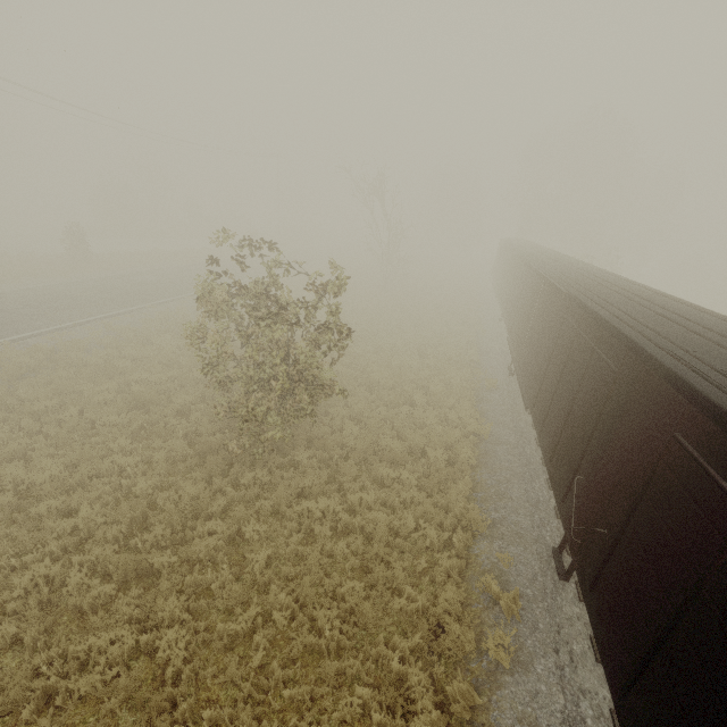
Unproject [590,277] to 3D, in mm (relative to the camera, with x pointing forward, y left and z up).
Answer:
(11180, -6970, 2638)

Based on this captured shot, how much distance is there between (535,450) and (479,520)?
3.97 metres

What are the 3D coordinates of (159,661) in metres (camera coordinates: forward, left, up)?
(5.59, 3.13, -4.58)

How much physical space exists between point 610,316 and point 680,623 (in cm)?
519

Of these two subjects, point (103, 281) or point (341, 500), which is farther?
point (103, 281)

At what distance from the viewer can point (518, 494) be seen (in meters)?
9.45

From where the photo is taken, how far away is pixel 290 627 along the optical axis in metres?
6.43

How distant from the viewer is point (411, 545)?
803 centimetres

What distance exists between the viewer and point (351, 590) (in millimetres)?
6867

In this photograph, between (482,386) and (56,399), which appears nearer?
(56,399)

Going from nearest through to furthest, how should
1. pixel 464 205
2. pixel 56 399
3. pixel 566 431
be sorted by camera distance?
1. pixel 566 431
2. pixel 56 399
3. pixel 464 205

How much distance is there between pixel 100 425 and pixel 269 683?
349 inches

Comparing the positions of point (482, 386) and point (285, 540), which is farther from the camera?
point (482, 386)

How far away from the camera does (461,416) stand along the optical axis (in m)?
13.1

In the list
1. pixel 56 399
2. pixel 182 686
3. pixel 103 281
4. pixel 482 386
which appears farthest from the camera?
pixel 103 281

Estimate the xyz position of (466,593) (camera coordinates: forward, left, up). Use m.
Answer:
(7.21, -2.04, -4.57)

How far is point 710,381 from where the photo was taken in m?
4.16

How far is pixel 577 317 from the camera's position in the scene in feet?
28.2
